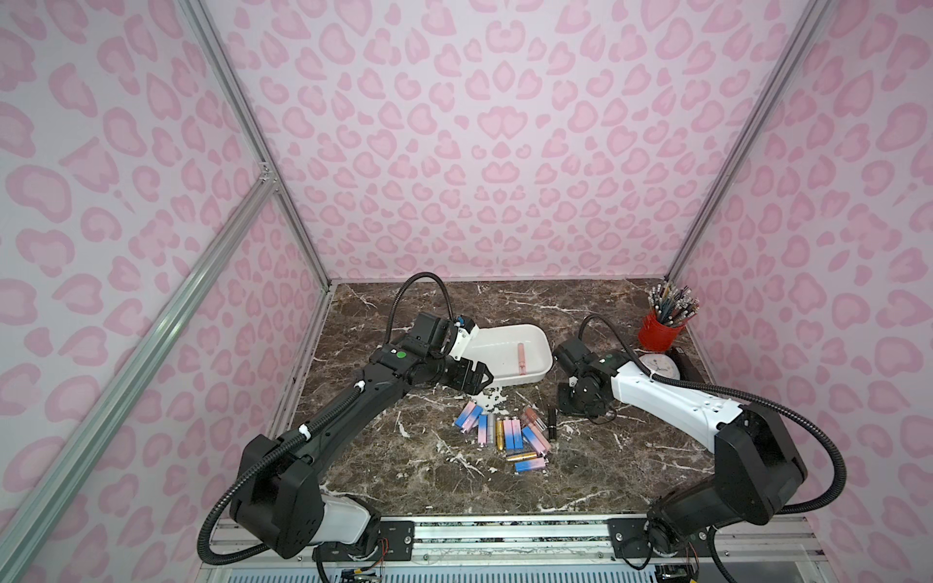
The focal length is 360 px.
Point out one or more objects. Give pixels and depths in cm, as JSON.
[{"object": "pink blue lipstick", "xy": [471, 411], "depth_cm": 92.0}, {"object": "gold lipstick lying flat", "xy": [514, 457], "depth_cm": 85.5}, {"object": "pink blue lipstick", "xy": [512, 431], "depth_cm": 88.6}, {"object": "gold glitter lipstick", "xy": [499, 421], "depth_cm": 90.9}, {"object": "bundle of pencils", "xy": [676, 303], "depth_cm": 92.4}, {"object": "pink blue lipstick bottom", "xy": [536, 464], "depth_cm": 83.8}]
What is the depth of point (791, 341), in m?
0.814
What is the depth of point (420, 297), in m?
1.199
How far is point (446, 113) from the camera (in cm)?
87.6
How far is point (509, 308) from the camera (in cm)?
116.6
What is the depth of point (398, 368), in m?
0.572
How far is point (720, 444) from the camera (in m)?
0.441
